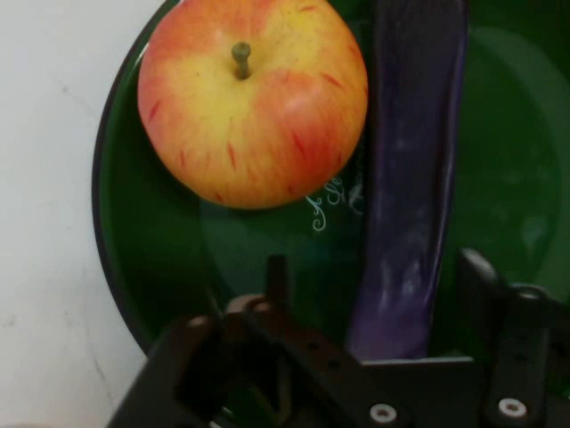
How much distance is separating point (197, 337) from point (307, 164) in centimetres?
7.6

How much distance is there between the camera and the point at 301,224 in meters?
0.235

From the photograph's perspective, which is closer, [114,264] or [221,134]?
[221,134]

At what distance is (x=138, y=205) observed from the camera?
8.92 inches

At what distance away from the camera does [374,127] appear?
0.205 metres

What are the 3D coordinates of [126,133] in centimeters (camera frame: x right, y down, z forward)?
(-6.7, -3.4, 22.6)

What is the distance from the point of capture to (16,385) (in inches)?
9.51

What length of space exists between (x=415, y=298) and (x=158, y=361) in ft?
0.332

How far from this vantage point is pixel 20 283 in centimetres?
25.1

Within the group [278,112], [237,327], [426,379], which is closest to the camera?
[426,379]

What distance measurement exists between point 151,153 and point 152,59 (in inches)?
2.20

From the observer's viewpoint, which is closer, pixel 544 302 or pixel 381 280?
pixel 544 302

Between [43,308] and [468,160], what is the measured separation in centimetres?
19.9

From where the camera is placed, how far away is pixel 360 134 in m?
0.201

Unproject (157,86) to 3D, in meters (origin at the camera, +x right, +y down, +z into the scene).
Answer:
(-0.043, -0.043, 0.182)

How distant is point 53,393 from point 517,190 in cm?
21.5

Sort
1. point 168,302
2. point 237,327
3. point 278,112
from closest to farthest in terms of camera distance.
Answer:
point 237,327 < point 278,112 < point 168,302

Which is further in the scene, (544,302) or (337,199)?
(337,199)

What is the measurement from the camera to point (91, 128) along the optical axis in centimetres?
26.2

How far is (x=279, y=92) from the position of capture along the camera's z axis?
0.567ft

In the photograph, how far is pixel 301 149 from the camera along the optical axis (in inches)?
7.00

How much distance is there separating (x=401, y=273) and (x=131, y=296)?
0.103 metres

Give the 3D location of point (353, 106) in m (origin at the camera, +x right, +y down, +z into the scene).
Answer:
(0.023, -0.036, 0.184)
